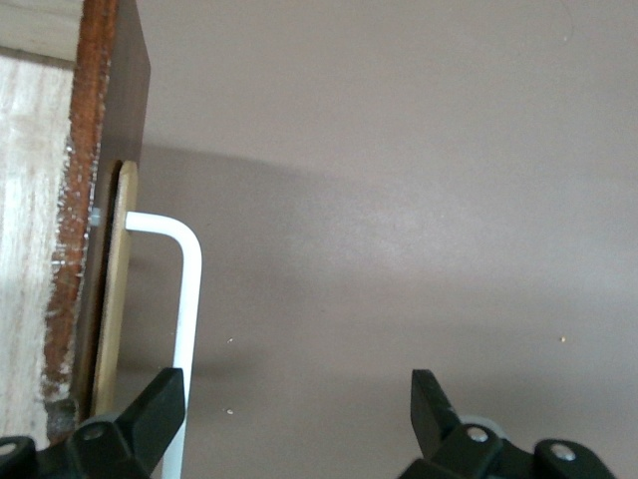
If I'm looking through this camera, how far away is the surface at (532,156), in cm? 36.9 centimeters.
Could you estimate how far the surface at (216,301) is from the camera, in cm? 29.7 centimeters.
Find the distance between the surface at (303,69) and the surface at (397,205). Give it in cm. 13.9 centimeters.
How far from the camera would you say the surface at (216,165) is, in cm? 30.2 centimeters.
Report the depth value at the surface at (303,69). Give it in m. 0.322 meters.
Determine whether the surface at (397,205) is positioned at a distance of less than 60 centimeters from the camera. Yes.
